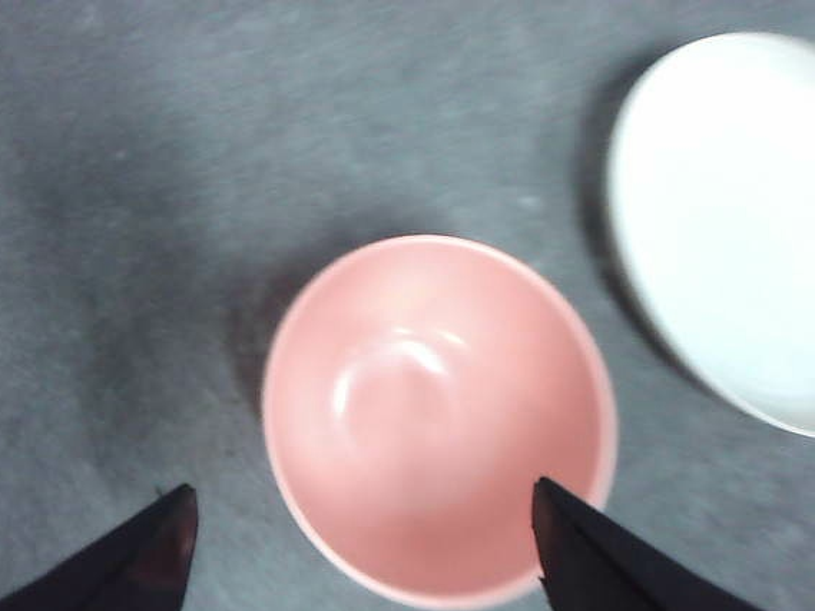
**What's the distance from the claw tips to the bowl at <437, 379>, in m?**
0.149 meters.

**Report the distance the white plate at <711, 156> lies ahead of the fingertips along the gripper's heading. In m, please.**
0.237 meters.

**Move the jaws to point at the white plate: how far each way, in m?**
0.172 meters to the right; 0.044 meters up.

